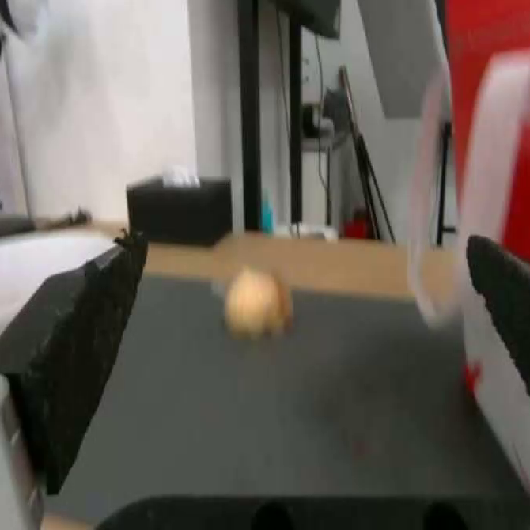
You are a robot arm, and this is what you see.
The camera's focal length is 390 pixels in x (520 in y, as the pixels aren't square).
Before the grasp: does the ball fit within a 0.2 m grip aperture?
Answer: Yes.
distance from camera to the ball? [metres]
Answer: The depth is 0.491 m.
